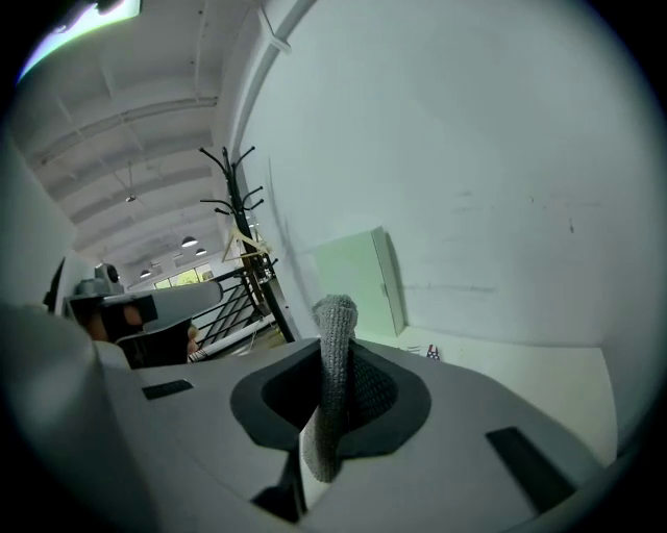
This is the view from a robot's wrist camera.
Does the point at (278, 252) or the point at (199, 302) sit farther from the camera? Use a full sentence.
Between the point at (199, 302) and the point at (278, 252), the one that lies farther from the camera is the point at (278, 252).
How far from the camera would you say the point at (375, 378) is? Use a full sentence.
In this image, the depth of the point at (375, 378) is roughly 6.6 centimeters.
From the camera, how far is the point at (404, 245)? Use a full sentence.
From the look of it, the point at (404, 245) is 39.5 centimeters from the camera.
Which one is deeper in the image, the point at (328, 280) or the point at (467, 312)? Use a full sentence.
As for the point at (467, 312) and the point at (328, 280), the farther away is the point at (328, 280).
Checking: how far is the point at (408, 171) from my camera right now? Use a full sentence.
Looking through the camera, the point at (408, 171) is about 32.3 centimeters away.
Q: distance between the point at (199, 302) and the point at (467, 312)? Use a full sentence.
distance from the point at (199, 302) to the point at (467, 312) is roughly 50.5 centimeters
